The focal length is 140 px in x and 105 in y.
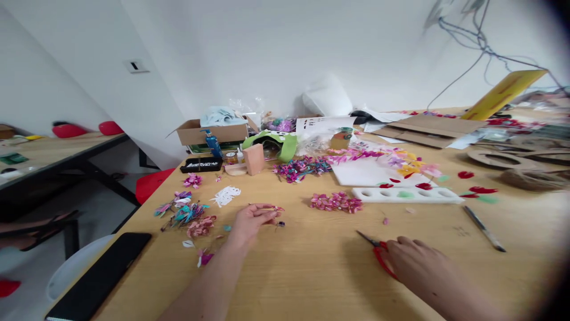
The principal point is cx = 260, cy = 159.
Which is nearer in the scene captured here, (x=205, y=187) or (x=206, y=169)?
(x=205, y=187)

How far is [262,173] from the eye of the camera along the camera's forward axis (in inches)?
21.97

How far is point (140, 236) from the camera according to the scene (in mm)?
480

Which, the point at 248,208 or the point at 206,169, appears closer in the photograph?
the point at 248,208

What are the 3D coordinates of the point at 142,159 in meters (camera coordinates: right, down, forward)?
(-1.163, -0.002, 1.372)

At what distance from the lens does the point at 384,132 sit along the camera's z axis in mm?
807

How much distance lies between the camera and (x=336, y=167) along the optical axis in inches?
21.01

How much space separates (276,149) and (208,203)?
429mm

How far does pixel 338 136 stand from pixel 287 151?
248 mm

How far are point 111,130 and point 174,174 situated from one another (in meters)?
1.018

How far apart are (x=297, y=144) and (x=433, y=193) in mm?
442

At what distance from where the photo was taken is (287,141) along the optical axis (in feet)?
1.936

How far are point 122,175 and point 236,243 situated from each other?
2.487m

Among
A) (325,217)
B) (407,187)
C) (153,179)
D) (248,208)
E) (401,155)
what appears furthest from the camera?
(153,179)

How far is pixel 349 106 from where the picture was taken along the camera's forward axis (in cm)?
103.5

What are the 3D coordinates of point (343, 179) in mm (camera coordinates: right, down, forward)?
(283, 87, 472)

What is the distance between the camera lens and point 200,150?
752 mm

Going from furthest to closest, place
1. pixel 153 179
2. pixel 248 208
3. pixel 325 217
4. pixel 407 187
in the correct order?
pixel 153 179
pixel 407 187
pixel 325 217
pixel 248 208

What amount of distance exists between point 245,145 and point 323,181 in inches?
13.74

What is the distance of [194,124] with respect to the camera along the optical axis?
77.0 cm

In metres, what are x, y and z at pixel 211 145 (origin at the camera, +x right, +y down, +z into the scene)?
(-0.224, -0.089, 0.638)

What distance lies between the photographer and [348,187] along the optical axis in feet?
1.490

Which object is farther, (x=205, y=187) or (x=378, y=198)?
(x=205, y=187)
